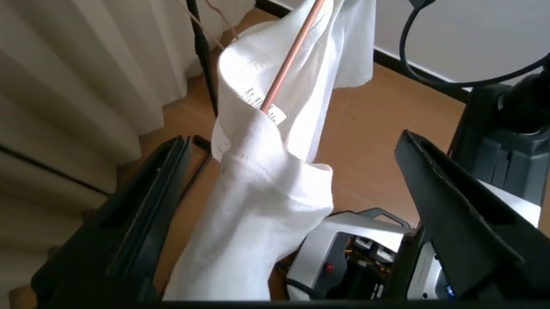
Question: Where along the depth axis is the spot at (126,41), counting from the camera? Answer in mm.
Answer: 983

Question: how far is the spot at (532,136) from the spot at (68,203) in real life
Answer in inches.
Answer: 55.7

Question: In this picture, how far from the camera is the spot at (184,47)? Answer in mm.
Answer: 1302

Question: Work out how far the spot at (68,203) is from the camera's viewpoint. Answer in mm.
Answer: 1082

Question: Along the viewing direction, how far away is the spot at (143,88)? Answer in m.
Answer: 1.167

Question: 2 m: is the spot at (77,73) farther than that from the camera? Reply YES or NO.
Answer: NO.

